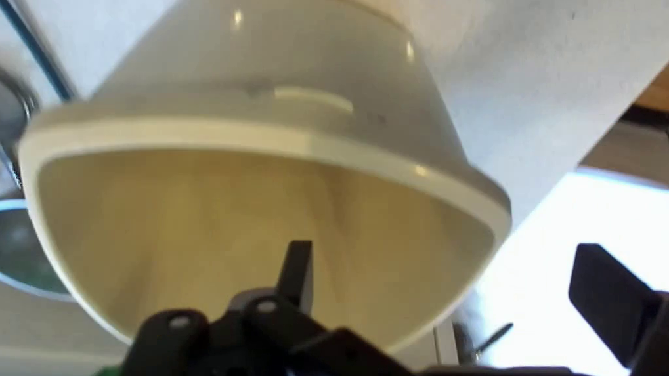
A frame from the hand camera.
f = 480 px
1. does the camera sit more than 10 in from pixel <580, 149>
yes
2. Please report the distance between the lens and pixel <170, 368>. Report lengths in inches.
The camera is 3.6 in from pixel <170, 368>.
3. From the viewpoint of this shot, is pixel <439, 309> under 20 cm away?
no
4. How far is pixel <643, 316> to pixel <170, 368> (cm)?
Close to 11.4 cm.
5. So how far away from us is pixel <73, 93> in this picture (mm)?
About 463 mm from the camera.
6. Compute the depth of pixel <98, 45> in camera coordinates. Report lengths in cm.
Around 42.3 cm.
